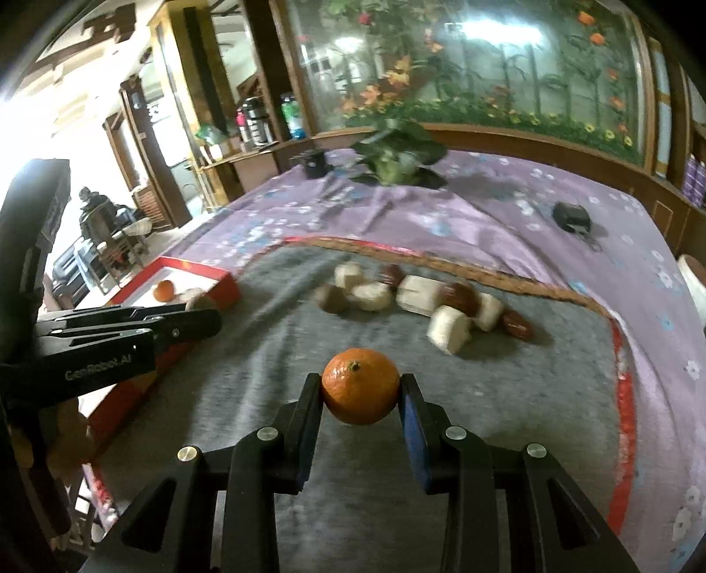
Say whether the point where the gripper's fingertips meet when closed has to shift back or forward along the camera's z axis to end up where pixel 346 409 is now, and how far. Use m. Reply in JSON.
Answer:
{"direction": "back", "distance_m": 0.025}

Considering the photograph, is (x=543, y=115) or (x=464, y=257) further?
(x=543, y=115)

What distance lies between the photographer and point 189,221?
3.191 meters

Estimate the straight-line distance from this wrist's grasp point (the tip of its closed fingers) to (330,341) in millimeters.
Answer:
83

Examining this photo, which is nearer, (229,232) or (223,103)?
(229,232)

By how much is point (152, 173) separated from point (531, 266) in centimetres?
411.7

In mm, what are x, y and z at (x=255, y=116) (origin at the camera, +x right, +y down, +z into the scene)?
(-697, -1365, 1425)

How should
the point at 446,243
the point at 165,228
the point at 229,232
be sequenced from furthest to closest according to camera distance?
the point at 165,228, the point at 229,232, the point at 446,243

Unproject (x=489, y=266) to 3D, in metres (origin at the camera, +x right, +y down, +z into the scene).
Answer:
(0.123, -0.043, 0.227)

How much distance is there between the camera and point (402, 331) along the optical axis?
0.201 meters

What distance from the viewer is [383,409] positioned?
0.348 feet

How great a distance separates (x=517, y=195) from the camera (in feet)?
1.118

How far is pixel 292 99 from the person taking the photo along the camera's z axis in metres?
1.154

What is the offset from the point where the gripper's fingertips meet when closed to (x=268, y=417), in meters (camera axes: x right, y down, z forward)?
(-0.060, 0.033, 0.037)

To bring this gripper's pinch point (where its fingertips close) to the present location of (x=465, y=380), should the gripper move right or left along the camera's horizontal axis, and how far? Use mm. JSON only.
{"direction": "right", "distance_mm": 70}

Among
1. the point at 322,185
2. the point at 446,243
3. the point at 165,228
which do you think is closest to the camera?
the point at 446,243

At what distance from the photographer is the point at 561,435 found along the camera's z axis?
117mm

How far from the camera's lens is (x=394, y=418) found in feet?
0.510

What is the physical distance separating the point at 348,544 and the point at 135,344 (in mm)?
141

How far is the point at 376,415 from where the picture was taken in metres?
0.106

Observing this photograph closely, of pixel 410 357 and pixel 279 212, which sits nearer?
pixel 410 357

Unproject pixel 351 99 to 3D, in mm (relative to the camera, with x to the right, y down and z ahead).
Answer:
(-24, -1132, 1110)

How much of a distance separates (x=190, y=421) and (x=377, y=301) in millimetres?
177

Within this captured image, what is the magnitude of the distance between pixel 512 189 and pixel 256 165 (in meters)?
1.581

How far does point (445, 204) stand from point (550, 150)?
3.300 ft

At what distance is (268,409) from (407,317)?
123 mm

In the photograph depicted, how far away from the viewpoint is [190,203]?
3.315 meters
